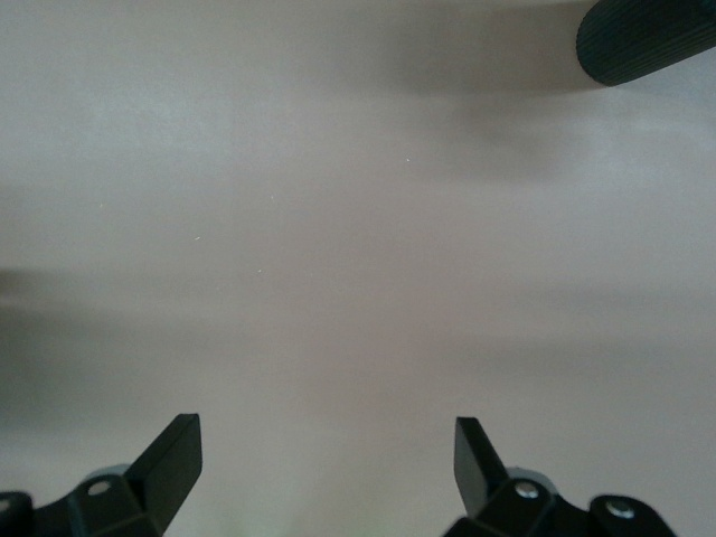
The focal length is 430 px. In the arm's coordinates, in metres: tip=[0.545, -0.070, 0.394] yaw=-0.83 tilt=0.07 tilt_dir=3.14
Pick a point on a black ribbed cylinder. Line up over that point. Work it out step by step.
Black ribbed cylinder: pixel (630, 39)
Going straight down, the gripper lands at: (364, 265)
Offset right in the picture ≈ 0.241 m
Offset up in the picture ≈ 0.222 m
Picture right, in the arm's axes = (cos(yaw), sin(yaw)) = (cos(-0.83), sin(-0.83)) = (0.675, -0.738)
Picture up, in the arm's axes = (-sin(yaw), cos(yaw)) = (0.738, 0.675)
Move = offset right × picture right + offset up × picture up = 0.241 × (0.675, -0.738) + 0.222 × (0.738, 0.675) = (0.327, -0.028) m
Goal = tip + move = (0.545, -0.070) + (0.327, -0.028) = (0.872, -0.098) m
Length of the move = √(0.327² + (-0.028)²) = 0.328 m
Lined up before moving (within 0.02 m)? 0.328 ≥ 0.02, so no
